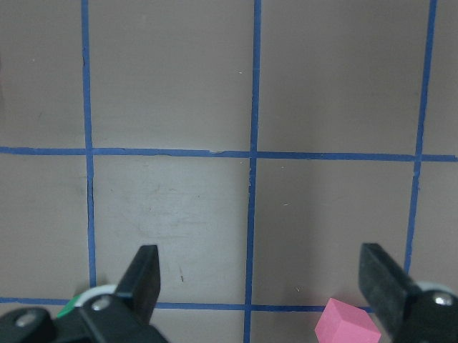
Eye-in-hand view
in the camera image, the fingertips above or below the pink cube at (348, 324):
Above.
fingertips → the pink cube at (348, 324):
36.4 centimeters.
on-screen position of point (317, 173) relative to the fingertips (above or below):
Above.
